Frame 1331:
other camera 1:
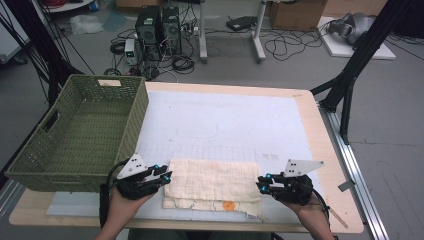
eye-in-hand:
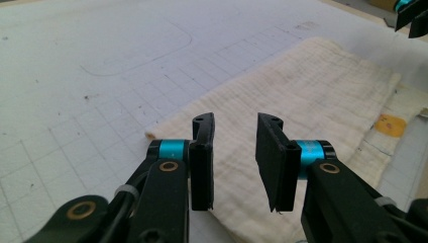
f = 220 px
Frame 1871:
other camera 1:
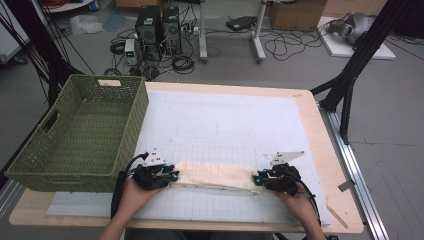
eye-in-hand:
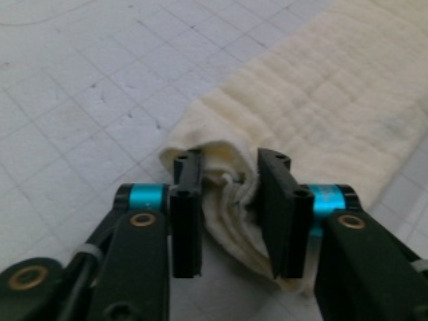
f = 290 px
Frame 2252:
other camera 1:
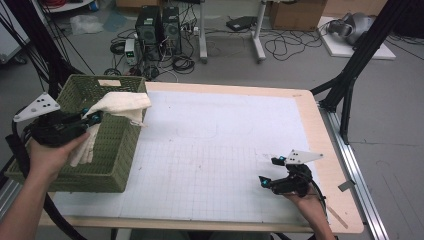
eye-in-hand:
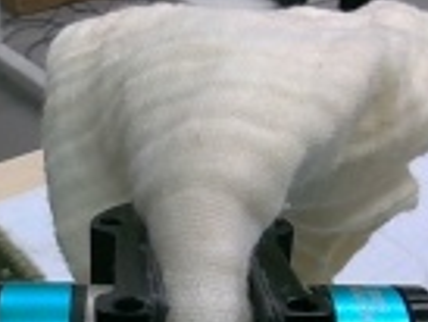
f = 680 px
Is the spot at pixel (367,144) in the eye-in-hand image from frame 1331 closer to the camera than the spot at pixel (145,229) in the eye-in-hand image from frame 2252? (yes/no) no
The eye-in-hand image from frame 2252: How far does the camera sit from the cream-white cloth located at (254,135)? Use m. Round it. approx. 0.10 m
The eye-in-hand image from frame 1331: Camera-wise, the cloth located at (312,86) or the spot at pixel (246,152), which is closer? the spot at pixel (246,152)
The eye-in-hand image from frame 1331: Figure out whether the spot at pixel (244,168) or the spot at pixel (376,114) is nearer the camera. the spot at pixel (244,168)
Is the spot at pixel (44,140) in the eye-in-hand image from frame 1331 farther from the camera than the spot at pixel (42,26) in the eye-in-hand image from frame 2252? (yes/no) no
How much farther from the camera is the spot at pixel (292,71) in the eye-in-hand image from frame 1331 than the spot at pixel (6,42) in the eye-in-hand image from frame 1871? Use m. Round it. 0.13 m
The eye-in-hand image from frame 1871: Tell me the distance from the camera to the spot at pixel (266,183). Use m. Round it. approx. 0.09 m
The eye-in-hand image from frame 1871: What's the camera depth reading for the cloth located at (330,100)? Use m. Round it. approx. 0.13 m
